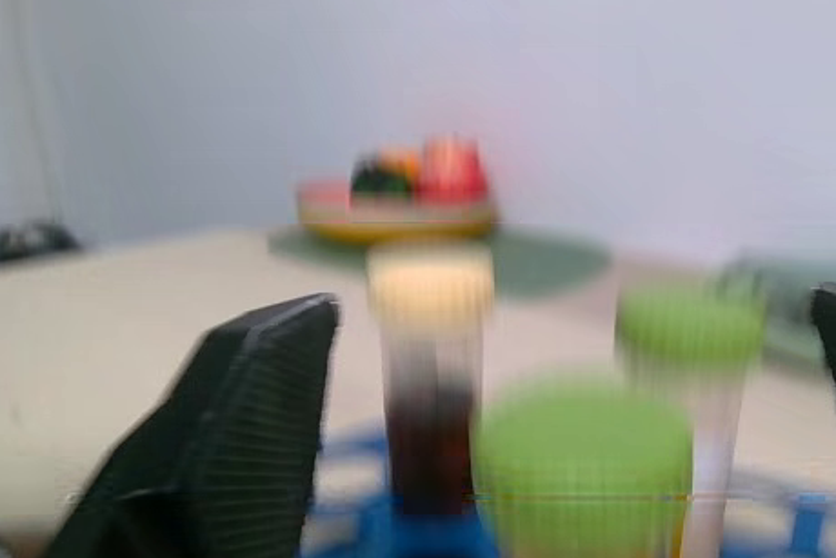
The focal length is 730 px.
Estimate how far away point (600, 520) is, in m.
0.097
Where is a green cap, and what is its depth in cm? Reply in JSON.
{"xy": [695, 328], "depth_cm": 15.2}
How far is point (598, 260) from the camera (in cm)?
66.5
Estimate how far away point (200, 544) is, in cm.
6.3
